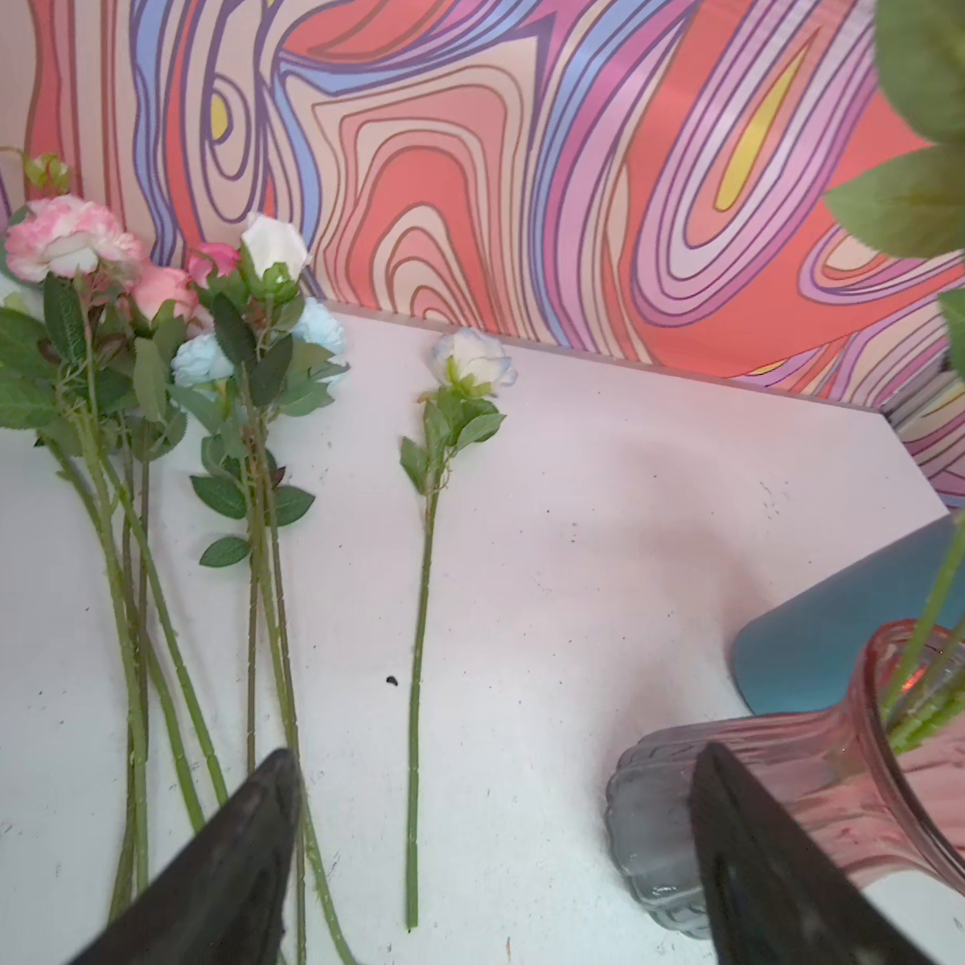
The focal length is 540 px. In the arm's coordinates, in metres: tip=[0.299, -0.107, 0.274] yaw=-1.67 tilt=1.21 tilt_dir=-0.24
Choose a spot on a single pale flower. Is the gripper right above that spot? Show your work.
Single pale flower: pixel (425, 544)
Going straight down, the gripper lands at: (323, 908)
Error right in the picture ≈ 0.036 m
Error up in the picture ≈ 0.216 m
Picture right, in the arm's axes = (cos(yaw), sin(yaw)) = (cos(-1.67), sin(-1.67)) = (-0.099, -0.995)
Picture up, in the arm's axes = (-sin(yaw), cos(yaw)) = (0.995, -0.099)
Move = error right · picture right + error up · picture up = 0.036 · (-0.099, -0.995) + 0.216 · (0.995, -0.099) = (0.211, -0.057) m
New position = tip + move = (0.299, -0.107) + (0.211, -0.057) = (0.510, -0.164) m
Length of the move = √(0.211² + (-0.057)²) = 0.219 m
Lined up (within 0.02 m)? 0.219 ≥ 0.02, so no
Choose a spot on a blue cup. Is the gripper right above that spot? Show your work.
Blue cup: pixel (885, 601)
Going straight down, the gripper lands at: (323, 908)
Error right in the picture ≈ 0.308 m
Error up in the picture ≈ 0.142 m
Picture right, in the arm's axes = (cos(yaw), sin(yaw)) = (cos(-1.67), sin(-1.67)) = (-0.099, -0.995)
Picture up, in the arm's axes = (-sin(yaw), cos(yaw)) = (0.995, -0.099)
Move = error right · picture right + error up · picture up = 0.308 · (-0.099, -0.995) + 0.142 · (0.995, -0.099) = (0.111, -0.321) m
New position = tip + move = (0.299, -0.107) + (0.111, -0.321) = (0.410, -0.428) m
Length of the move = √(0.111² + (-0.321)²) = 0.340 m
Lined up (within 0.02 m)? 0.340 ≥ 0.02, so no
